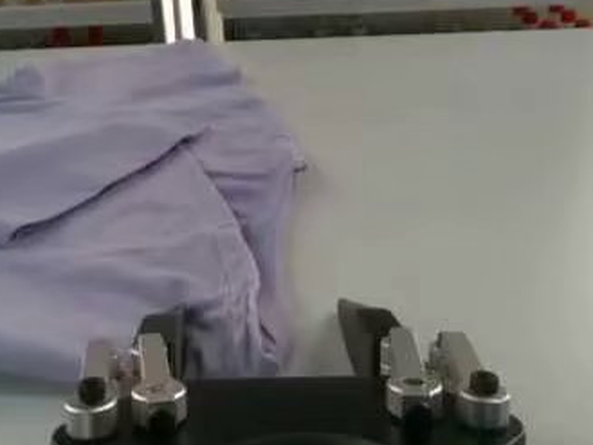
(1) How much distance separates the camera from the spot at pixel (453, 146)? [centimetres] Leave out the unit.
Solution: 37.3
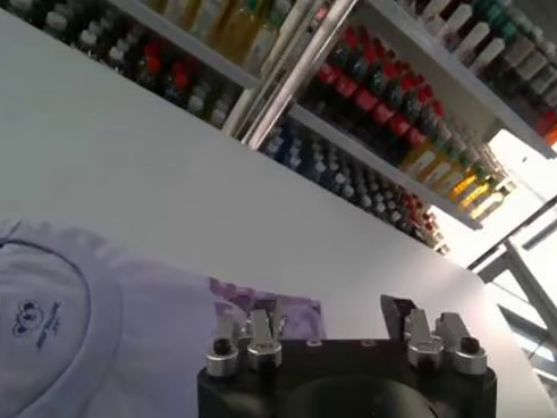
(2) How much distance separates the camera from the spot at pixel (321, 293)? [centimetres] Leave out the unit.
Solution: 42.8
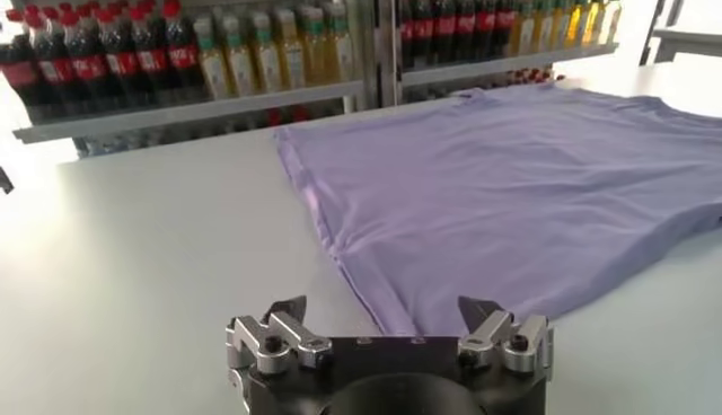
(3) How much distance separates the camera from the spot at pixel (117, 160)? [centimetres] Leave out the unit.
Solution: 50.4
